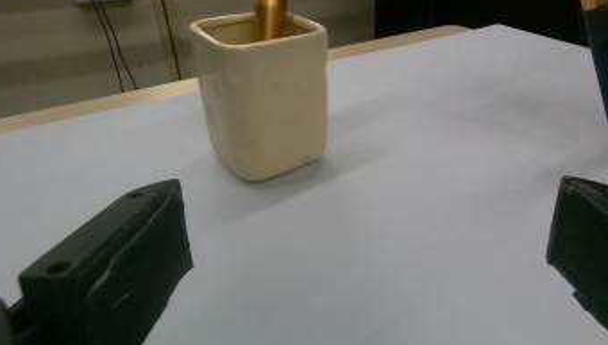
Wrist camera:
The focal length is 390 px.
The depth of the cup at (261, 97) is 261 mm.
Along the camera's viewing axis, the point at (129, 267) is 70 mm out.
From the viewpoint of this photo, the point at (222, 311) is 212 mm away.
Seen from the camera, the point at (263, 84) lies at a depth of 257 mm.
